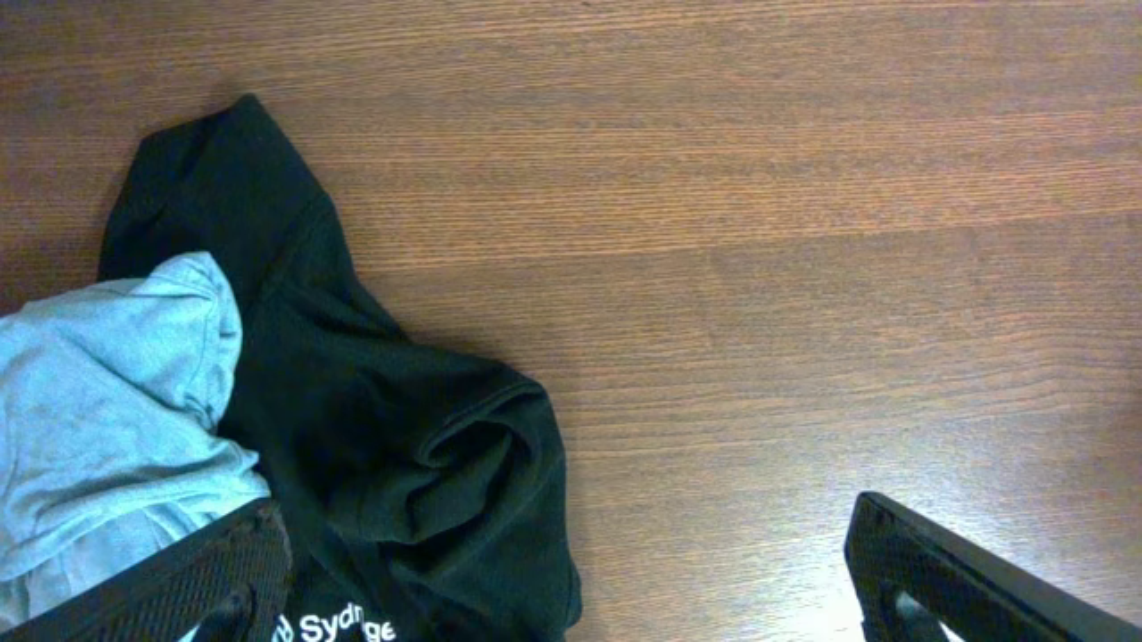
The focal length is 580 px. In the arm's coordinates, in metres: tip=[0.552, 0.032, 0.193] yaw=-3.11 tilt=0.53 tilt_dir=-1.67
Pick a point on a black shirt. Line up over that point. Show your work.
Black shirt: pixel (357, 466)
Spot straight below the gripper: (541, 419)
Gap right in the picture ≈ -0.084 m
Gap up in the picture ≈ -0.021 m
Picture right, in the arm's axes = (cos(yaw), sin(yaw)) = (cos(-3.11), sin(-3.11)) = (-1.000, -0.032)
Picture up, in the arm's axes = (-sin(yaw), cos(yaw)) = (0.032, -1.000)
Move = gap right × picture right + gap up × picture up = -0.084 × (-1.000, -0.032) + (-0.021) × (0.032, -1.000) = (0.083, 0.024) m
Goal = tip + move = (0.552, 0.032) + (0.083, 0.024) = (0.635, 0.056) m
Length of the move = √(0.083² + 0.024²) = 0.086 m
Lined up to begin with (within 0.02 m)? 0.086 ≥ 0.02, so no
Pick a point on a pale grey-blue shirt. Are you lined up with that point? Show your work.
Pale grey-blue shirt: pixel (99, 428)
Spot straight below the gripper: (541, 419)
Gap right in the picture ≈ -0.181 m
Gap up in the picture ≈ -0.002 m
Picture right, in the arm's axes = (cos(yaw), sin(yaw)) = (cos(-3.11), sin(-3.11)) = (-1.000, -0.032)
Picture up, in the arm's axes = (-sin(yaw), cos(yaw)) = (0.032, -1.000)
Move = gap right × picture right + gap up × picture up = -0.181 × (-1.000, -0.032) + (-0.002) × (0.032, -1.000) = (0.181, 0.008) m
Goal = tip + move = (0.552, 0.032) + (0.181, 0.008) = (0.733, 0.040) m
Length of the move = √(0.181² + 0.008²) = 0.181 m
Lined up (within 0.02 m)? 0.181 ≥ 0.02, so no
